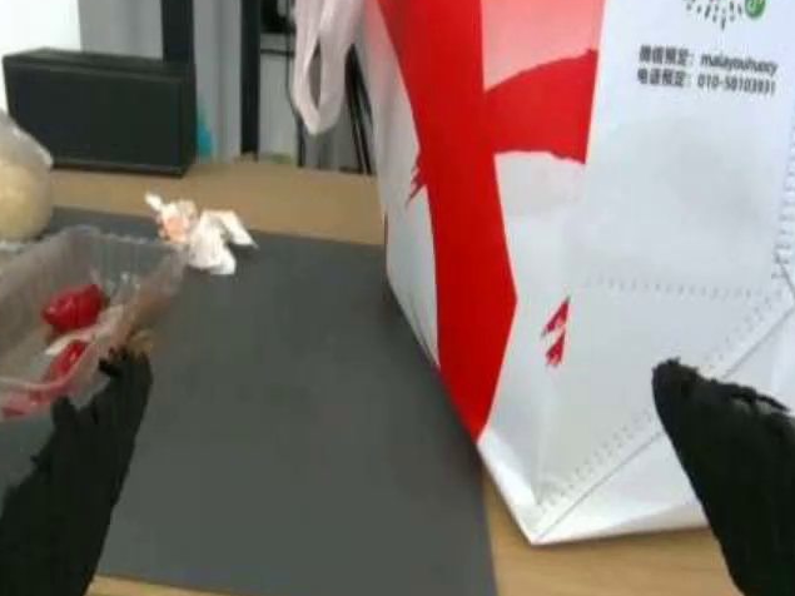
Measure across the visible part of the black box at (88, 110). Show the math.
Physical size ≈ 22.5 cm
Edges: (8, 104), (195, 119)
Apparent size = √((195 - 8)² + (119 - 104)²) = 188 px
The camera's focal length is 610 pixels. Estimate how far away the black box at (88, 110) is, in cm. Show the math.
Distance from the camera = focal length · physical size / apparent size = 610 · 22.5 / 188 = 73.0 cm
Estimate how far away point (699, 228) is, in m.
0.253
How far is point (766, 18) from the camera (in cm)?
23.2
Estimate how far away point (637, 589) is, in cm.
27.6
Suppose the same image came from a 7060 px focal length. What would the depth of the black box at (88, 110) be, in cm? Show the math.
Distance from the camera = focal length · physical size / apparent size = 7060 · 22.5 / 188 = 844.9 cm
